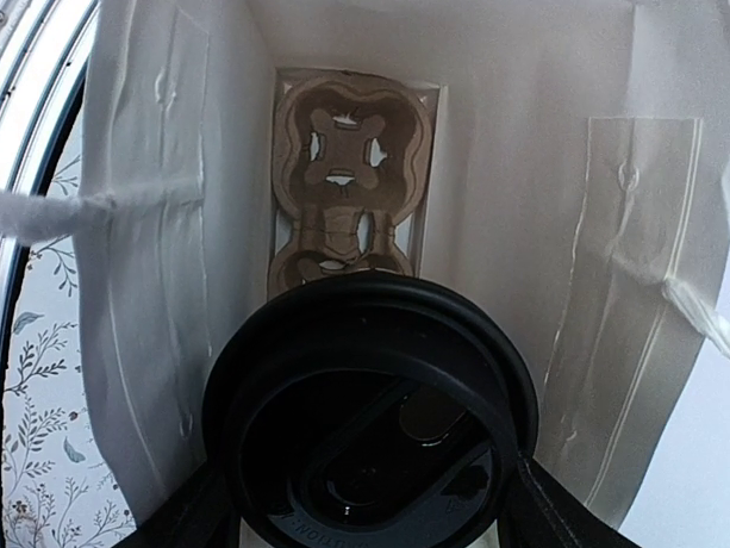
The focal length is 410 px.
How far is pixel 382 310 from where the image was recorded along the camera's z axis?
0.088 m

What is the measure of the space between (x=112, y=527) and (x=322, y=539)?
350 mm

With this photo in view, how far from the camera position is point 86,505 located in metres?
0.265

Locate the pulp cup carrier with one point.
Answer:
(343,188)

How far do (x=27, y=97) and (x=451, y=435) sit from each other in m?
0.292

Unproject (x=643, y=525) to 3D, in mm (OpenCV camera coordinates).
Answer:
(430, 390, 440)

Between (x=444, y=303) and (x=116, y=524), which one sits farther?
(x=116, y=524)

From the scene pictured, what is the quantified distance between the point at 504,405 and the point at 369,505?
0.041 m

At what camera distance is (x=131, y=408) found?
0.228 feet

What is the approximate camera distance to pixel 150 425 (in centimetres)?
7.4

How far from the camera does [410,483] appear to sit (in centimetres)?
8.5

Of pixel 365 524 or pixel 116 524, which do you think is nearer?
pixel 365 524

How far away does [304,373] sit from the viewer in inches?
3.05

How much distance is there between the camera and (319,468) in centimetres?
8.5

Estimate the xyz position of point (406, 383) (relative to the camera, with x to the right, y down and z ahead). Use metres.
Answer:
(0.009, 0.022, 0.081)

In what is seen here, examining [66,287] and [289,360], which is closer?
[289,360]

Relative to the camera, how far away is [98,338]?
0.064 m

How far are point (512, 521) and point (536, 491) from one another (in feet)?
0.062
